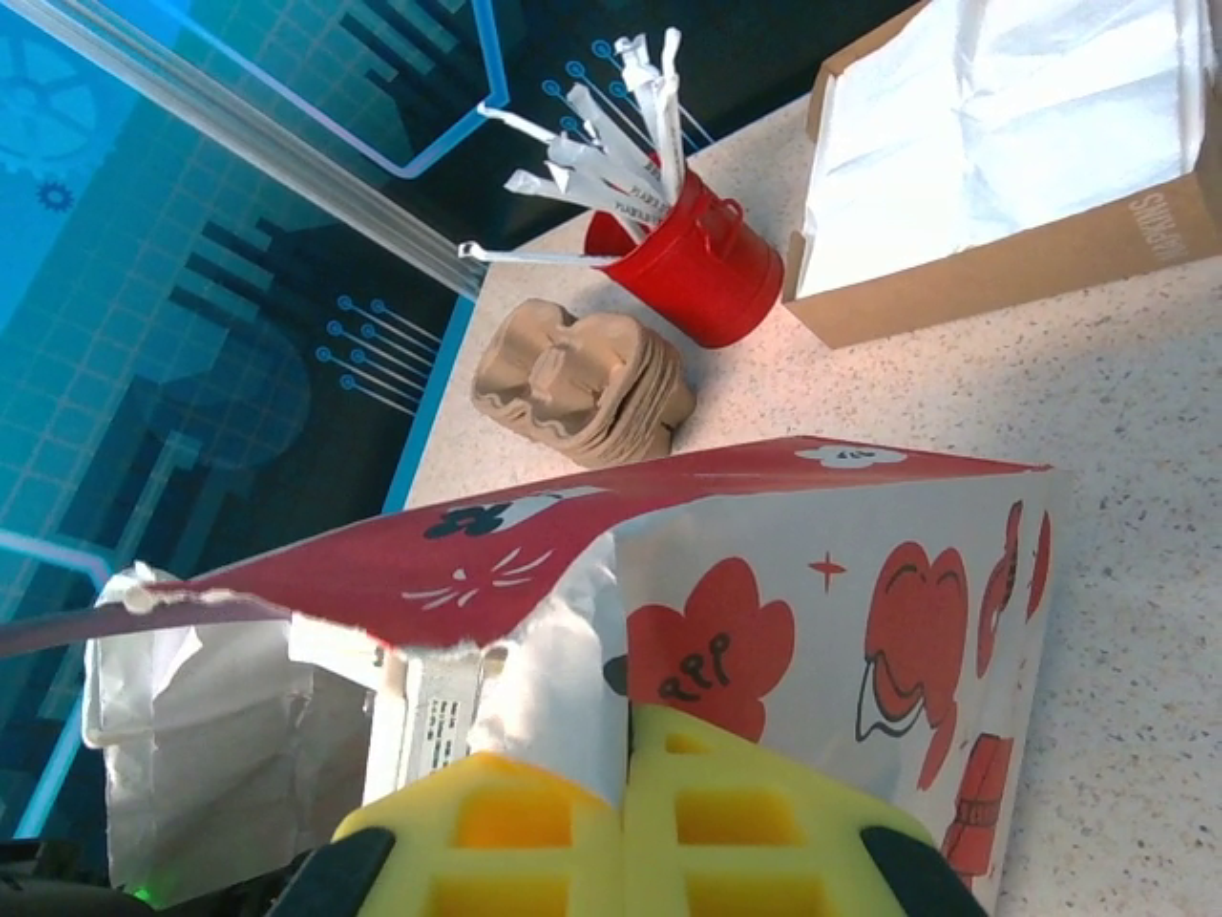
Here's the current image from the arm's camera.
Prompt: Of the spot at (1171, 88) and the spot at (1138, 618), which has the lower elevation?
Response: It's the spot at (1138, 618).

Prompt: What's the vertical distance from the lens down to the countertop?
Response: The camera is at 356mm.

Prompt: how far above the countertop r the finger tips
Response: I'd estimate 287mm.

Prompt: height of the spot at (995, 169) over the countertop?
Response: It's 45mm up.

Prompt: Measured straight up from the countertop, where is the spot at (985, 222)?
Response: It's 47mm up.

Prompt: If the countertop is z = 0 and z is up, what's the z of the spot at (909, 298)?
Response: Its height is 31mm.

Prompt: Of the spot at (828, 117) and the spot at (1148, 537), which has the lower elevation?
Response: The spot at (1148, 537) is lower.

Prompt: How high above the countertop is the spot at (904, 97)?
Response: It's 48mm up.

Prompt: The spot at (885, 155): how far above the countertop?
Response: Its height is 44mm.

